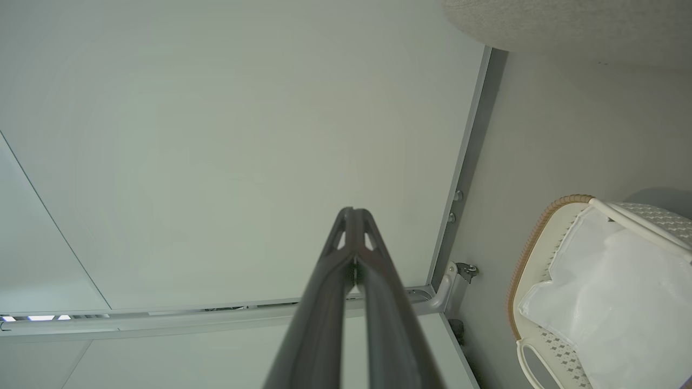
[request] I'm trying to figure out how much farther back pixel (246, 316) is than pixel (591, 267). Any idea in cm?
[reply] approx. 52.3 cm
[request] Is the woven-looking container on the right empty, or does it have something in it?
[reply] It has something white and soft-looking inside it.
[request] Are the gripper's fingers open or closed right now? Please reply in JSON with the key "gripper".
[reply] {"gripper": "closed"}
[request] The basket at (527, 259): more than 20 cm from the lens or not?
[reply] yes
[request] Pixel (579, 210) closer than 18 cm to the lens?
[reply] no
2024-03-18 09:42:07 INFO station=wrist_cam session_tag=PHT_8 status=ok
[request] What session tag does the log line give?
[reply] PHT_8
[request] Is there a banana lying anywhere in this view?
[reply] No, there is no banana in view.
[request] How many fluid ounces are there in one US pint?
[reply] There are 16 US fluid ounces in one US pint.
